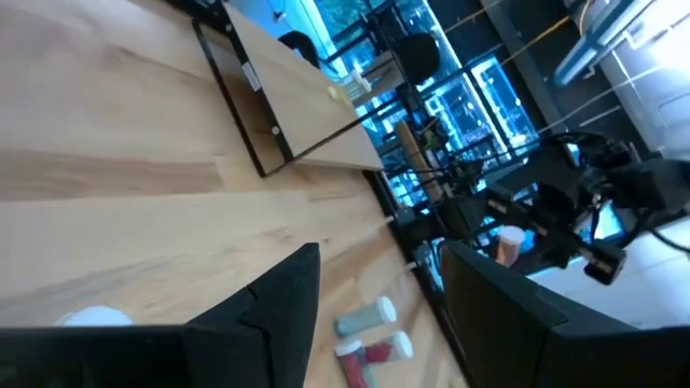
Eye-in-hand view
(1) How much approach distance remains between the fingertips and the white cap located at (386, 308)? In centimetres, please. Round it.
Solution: 20cm
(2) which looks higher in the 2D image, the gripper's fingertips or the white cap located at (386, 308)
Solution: the gripper's fingertips
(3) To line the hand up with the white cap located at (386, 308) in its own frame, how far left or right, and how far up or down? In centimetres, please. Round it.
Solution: 3cm right, 17cm down
